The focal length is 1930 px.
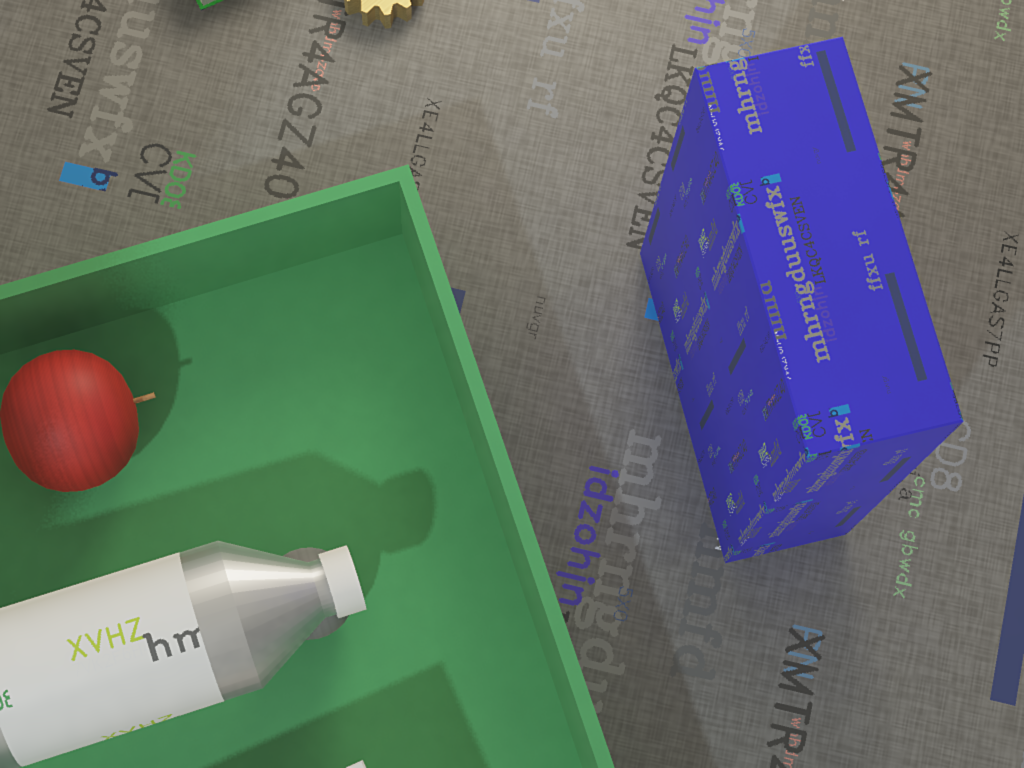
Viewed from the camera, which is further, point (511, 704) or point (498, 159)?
point (498, 159)

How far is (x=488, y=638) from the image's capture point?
92.1 cm

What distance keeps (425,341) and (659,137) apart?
0.164m

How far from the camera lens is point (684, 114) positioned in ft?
2.635

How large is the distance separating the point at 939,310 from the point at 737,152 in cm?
26.0

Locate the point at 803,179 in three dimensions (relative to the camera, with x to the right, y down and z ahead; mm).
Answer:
(114, -80, 754)

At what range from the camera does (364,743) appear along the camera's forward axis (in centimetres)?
90.5

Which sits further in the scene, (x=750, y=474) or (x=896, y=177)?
(x=896, y=177)

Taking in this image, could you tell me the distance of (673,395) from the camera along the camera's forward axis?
95.9cm

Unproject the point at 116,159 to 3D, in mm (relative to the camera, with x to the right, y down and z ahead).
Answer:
(-201, -114, 983)

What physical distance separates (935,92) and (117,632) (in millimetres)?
503

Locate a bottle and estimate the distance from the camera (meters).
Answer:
(157, 642), 0.819 meters

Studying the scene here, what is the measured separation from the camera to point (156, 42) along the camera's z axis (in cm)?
100.1

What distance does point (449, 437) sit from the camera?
94.6 cm

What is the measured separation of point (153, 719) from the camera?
0.836 metres

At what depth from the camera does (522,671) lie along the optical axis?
917 millimetres

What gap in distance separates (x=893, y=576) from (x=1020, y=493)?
78 mm

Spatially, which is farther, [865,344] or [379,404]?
[379,404]
